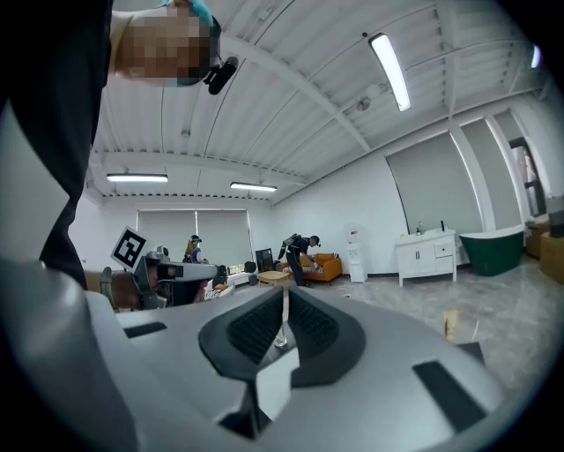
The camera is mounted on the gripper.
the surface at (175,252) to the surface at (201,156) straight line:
2.84 m.
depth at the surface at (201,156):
2.03 m.
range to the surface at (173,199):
3.11 m.
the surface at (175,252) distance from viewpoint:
3.12 m.
